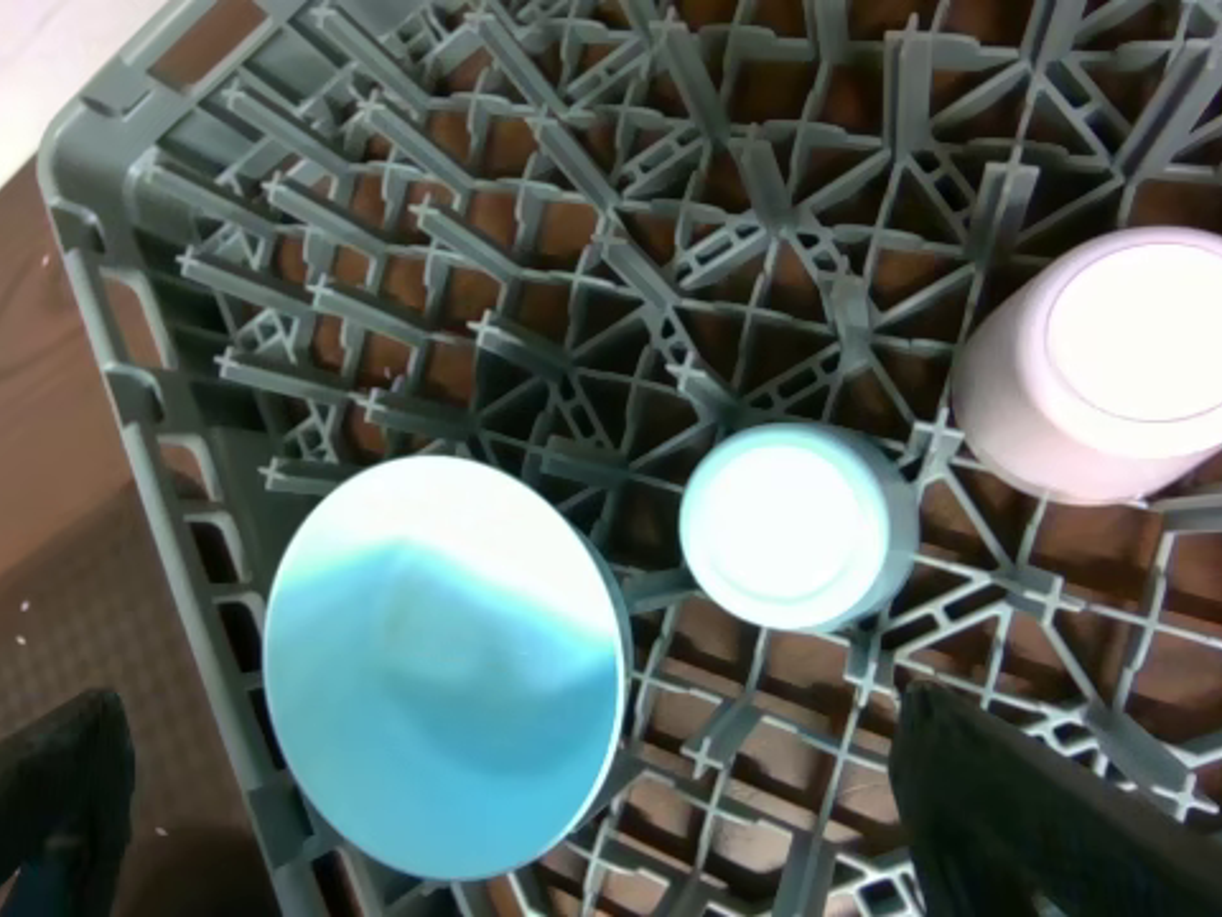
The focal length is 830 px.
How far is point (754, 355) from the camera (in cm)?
33.1
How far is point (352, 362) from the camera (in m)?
0.412
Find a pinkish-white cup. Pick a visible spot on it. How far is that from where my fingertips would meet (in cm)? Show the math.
Where the fingertips would meet: at (517, 758), depth ~ 9.5 cm
Pinkish-white cup: at (1129, 360), depth ~ 19.8 cm
Forward = object depth - fingertip depth = 19.8 - 9.5 = 10.3 cm
Right of the fingertips ~ 14.8 cm
Down from the fingertips ~ -5.8 cm
Straight-line distance = sqrt(forward**2 + right**2 + down**2) = sqrt(10.3**2 + 14.8**2 + (-5.8)**2) = 18.9 cm
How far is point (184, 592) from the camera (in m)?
0.327
